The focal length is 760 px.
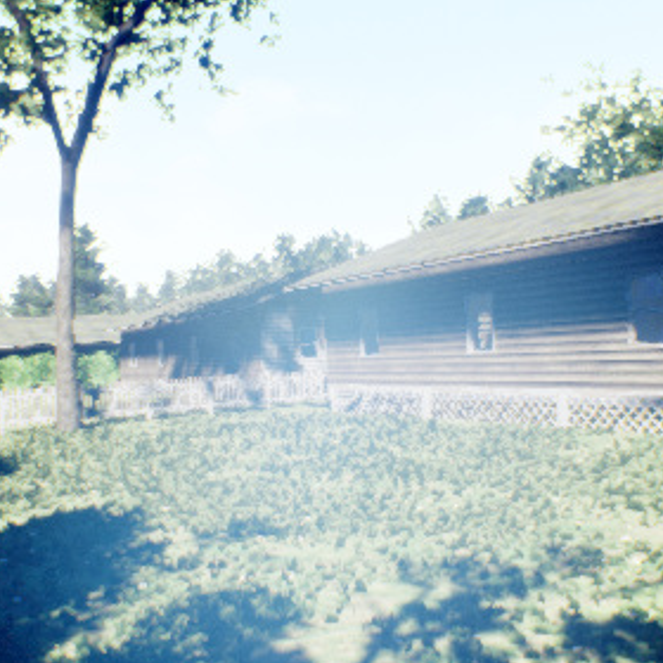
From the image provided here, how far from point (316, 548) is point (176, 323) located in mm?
35428

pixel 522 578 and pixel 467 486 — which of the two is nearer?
pixel 522 578

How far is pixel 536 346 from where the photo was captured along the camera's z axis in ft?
60.9

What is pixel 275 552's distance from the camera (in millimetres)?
8346

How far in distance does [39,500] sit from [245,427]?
1060cm

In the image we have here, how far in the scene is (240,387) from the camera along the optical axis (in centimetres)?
2943

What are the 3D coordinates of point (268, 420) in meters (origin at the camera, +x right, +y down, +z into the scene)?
(-2.06, 2.95, 24.74)

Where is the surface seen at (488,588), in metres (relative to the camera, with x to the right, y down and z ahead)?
(1.38, 2.27, 6.65)

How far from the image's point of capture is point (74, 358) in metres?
24.3

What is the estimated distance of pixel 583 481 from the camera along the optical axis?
11153 mm

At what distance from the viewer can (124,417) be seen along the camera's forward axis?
2890cm

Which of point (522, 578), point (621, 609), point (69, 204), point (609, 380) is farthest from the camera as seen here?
point (69, 204)

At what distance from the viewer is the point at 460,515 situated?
9737 mm

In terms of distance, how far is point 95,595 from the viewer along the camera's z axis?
23.2ft

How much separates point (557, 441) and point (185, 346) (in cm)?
2891

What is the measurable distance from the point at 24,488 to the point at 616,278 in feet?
41.8

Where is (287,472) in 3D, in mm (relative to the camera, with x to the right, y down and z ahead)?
(-794, 2562, 13610)

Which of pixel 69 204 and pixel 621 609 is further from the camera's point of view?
pixel 69 204

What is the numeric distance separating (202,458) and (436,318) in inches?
338

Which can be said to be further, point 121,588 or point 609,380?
point 609,380

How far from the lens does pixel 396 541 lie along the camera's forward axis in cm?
851

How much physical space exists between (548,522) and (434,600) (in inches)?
111

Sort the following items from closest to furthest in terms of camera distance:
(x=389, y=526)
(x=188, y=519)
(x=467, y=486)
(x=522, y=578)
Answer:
(x=522, y=578) → (x=389, y=526) → (x=188, y=519) → (x=467, y=486)
